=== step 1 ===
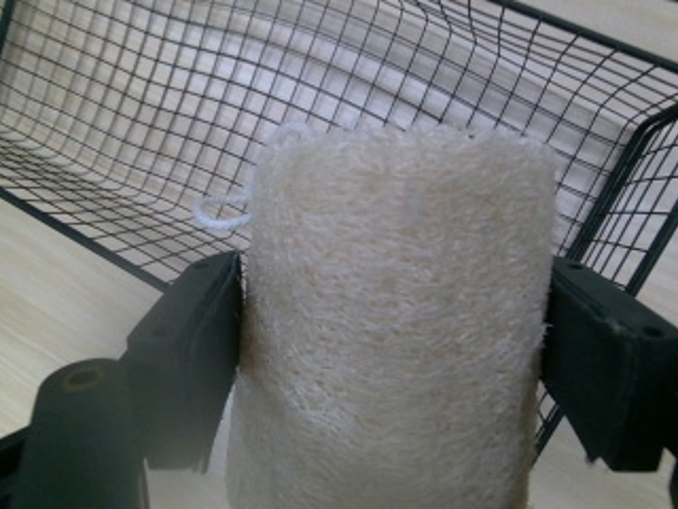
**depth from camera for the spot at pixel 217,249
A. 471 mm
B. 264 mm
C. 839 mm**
B. 264 mm

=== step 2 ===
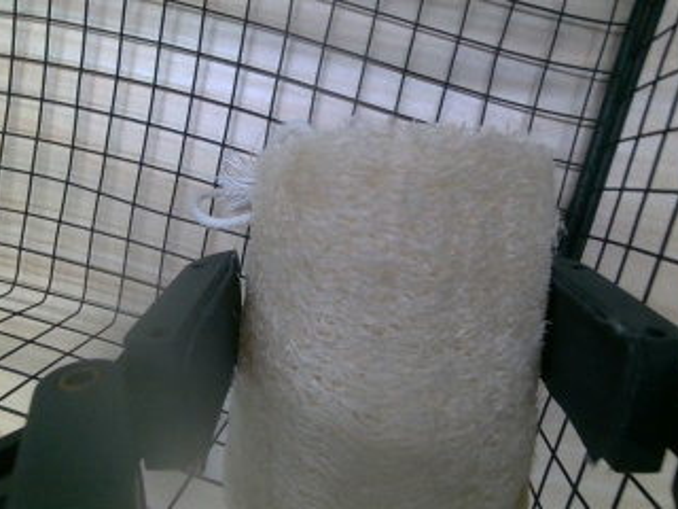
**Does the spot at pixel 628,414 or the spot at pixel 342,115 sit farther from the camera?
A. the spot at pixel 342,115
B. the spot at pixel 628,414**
A. the spot at pixel 342,115

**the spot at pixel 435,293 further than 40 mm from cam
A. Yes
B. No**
A. Yes

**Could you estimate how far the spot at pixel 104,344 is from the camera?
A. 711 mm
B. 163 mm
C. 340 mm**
B. 163 mm

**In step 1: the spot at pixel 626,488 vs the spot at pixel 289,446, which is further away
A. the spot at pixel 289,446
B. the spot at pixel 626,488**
B. the spot at pixel 626,488

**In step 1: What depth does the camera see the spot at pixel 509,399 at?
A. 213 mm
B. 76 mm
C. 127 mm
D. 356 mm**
B. 76 mm

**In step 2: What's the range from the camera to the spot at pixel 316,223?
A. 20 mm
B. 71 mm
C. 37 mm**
B. 71 mm

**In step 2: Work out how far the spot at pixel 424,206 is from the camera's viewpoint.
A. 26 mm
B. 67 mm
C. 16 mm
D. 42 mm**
B. 67 mm

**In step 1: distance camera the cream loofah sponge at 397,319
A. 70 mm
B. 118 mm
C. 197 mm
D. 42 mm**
A. 70 mm

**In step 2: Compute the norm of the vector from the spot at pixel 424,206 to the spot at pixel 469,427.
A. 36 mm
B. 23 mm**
A. 36 mm

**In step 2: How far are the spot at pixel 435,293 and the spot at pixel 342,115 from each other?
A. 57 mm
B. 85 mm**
B. 85 mm

